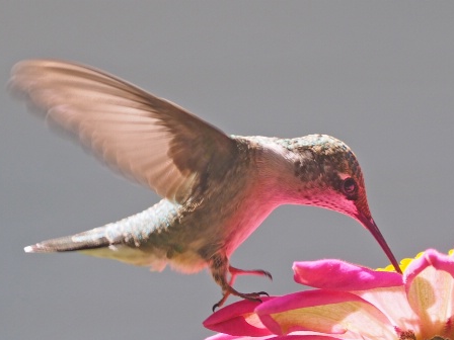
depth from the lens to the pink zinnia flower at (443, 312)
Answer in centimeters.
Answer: The depth is 24.4 cm.
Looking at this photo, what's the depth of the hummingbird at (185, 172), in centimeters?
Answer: Approximately 30.4 cm.
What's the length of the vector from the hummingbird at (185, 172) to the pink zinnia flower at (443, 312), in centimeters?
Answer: 8.6 cm
